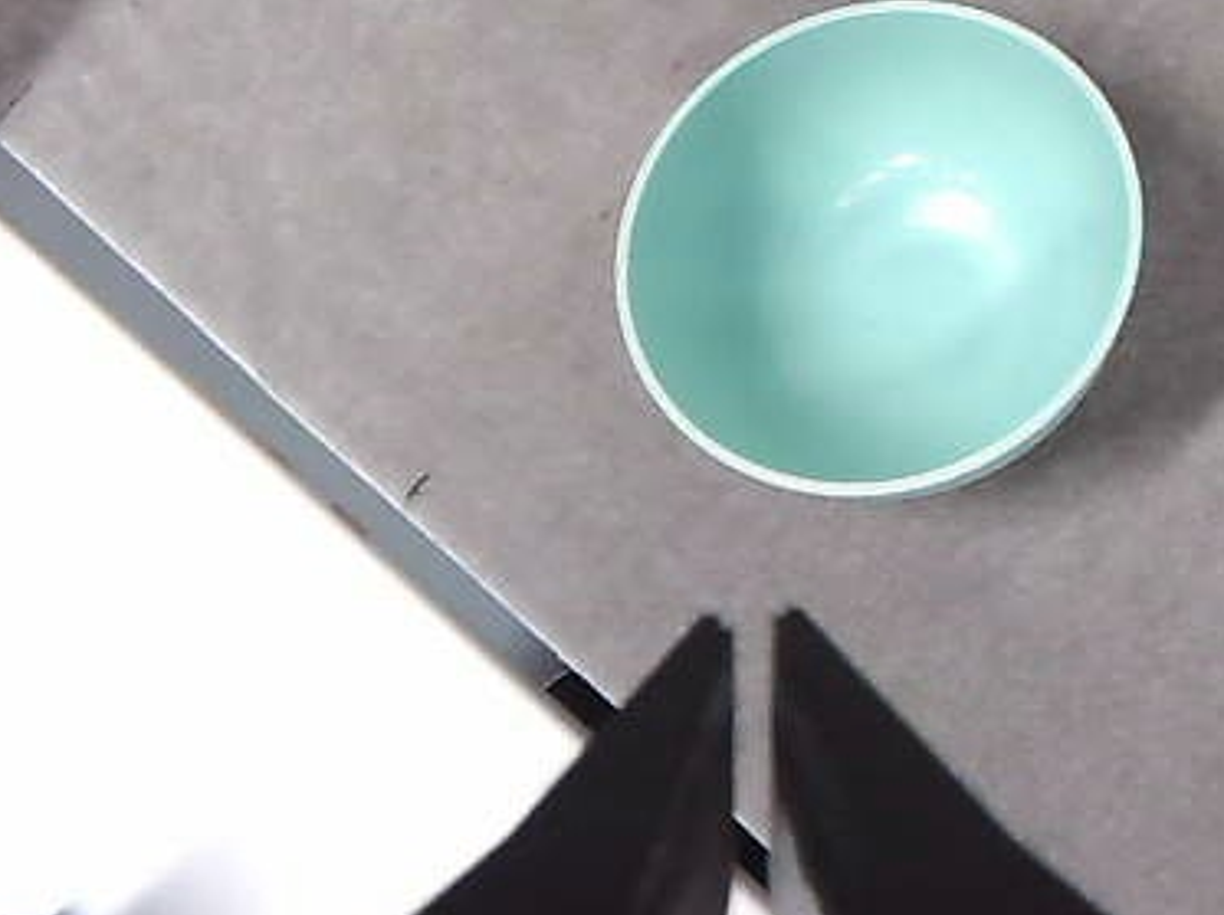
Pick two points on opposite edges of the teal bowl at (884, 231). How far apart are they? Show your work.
Real size ~ 12.2 cm
Edges: (618, 249), (1140, 249)
Apparent size = 1140 - 618 = 522 px
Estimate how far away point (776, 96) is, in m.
0.37
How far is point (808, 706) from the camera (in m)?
0.10
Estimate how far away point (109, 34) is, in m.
0.50
